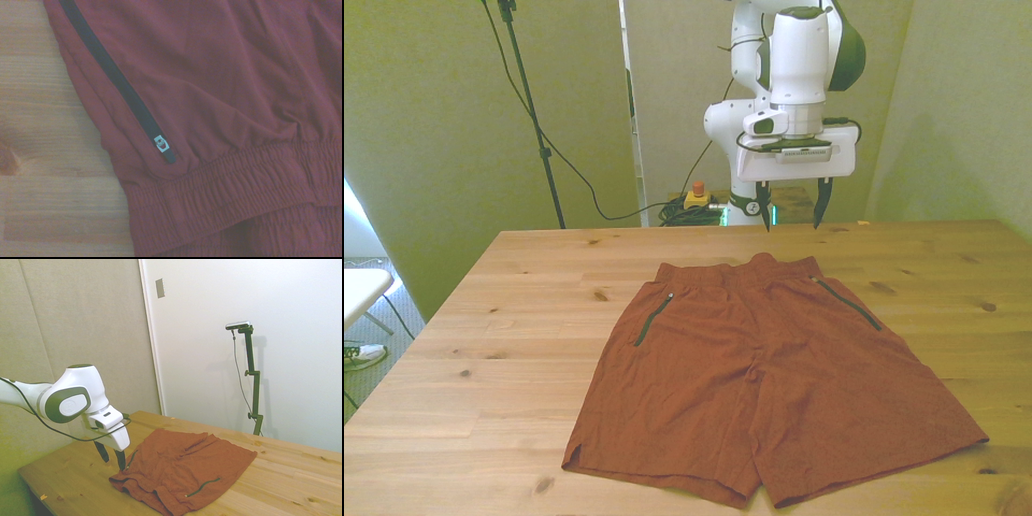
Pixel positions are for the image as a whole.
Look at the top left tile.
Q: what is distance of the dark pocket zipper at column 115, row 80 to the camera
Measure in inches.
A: 9.2in
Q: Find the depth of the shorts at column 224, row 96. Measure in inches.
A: 9.2in
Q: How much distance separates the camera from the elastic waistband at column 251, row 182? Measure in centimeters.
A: 21.4cm
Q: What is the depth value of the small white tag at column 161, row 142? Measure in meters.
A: 0.221m
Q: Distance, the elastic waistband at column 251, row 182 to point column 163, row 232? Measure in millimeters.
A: 67mm
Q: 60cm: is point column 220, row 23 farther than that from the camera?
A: no
